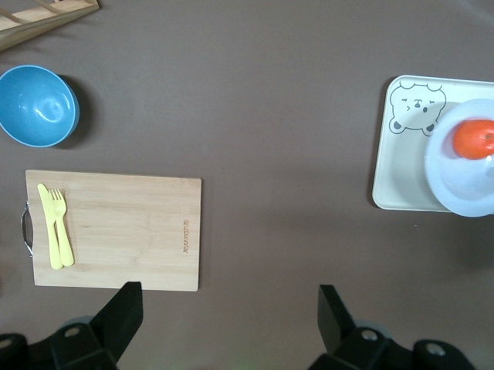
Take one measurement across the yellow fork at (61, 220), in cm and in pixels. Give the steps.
Real size: about 15.5 cm
Edge pixels: (56, 189), (69, 265)
Apparent size = sqrt((69 - 56)^2 + (265 - 189)^2) = 77 px
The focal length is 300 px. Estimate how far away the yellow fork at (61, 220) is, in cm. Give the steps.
Depth = focal length * real size / apparent size = 300 * 15.5 / 77 = 60.4 cm
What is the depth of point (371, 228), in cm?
63.2
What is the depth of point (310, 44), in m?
0.556
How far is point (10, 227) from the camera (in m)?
0.587
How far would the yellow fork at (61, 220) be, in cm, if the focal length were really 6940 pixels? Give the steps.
Depth = focal length * real size / apparent size = 6940 * 15.5 / 77 = 1397.0 cm
